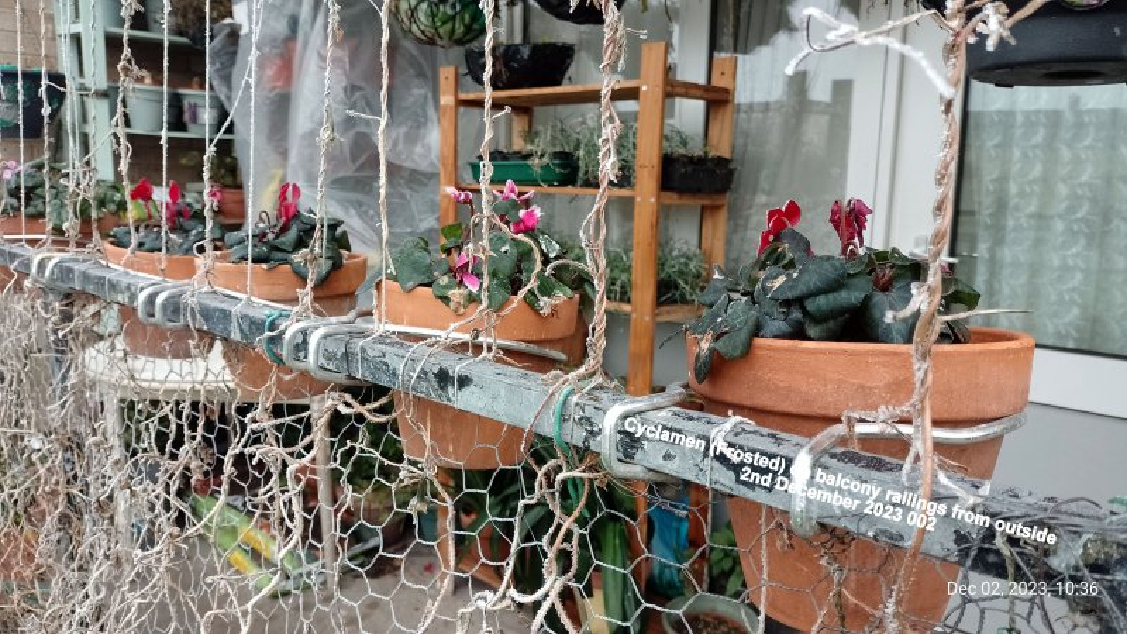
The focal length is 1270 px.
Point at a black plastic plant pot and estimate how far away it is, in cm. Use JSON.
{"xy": [521, 65], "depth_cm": 232.6}
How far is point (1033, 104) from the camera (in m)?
1.97
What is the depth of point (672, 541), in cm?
226.9
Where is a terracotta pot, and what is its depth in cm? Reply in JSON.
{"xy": [464, 426], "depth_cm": 120.3}
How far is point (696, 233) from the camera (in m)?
2.44
